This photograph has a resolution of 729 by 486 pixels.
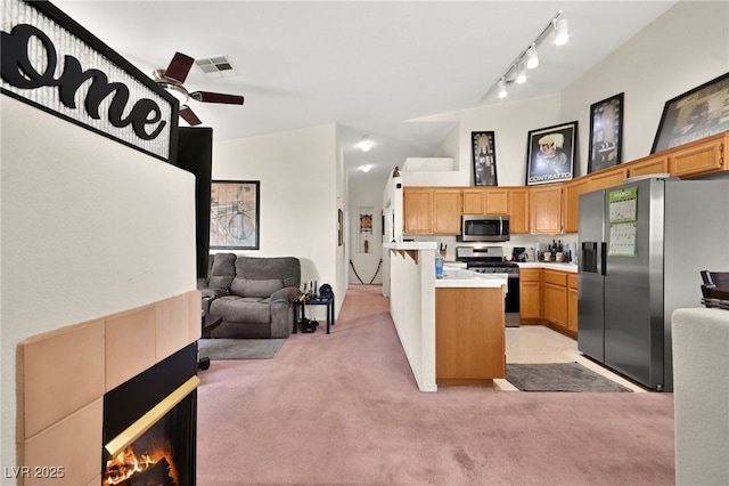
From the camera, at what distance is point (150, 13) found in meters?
2.24

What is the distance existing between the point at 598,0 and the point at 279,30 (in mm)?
2957

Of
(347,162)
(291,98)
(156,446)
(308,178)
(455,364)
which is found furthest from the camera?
(347,162)

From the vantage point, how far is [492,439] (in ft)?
6.30

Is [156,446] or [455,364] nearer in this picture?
[156,446]

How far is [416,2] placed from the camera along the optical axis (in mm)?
2561

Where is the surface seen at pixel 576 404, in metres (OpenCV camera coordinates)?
(1.51, 1.15, 2.35)

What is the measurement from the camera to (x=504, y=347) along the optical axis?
2.69 meters

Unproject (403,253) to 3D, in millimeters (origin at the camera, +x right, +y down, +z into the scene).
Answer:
(426, 117, 3576)

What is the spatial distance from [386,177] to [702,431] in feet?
29.2

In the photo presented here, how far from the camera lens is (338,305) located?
5227 mm

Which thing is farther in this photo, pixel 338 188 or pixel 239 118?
pixel 338 188

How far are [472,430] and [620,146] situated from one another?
386 cm

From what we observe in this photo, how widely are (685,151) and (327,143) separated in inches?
153

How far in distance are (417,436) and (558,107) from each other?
207 inches

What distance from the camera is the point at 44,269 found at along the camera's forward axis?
21.7 inches

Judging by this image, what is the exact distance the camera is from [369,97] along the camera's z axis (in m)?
4.13

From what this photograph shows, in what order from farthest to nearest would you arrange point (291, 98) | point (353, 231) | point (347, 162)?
1. point (353, 231)
2. point (347, 162)
3. point (291, 98)

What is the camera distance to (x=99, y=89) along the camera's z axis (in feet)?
2.25

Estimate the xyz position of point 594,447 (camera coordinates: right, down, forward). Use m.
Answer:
(1.28, 1.14, 1.84)

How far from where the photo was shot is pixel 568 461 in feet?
5.68

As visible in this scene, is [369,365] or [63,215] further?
[369,365]

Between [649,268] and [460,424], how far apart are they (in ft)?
6.30
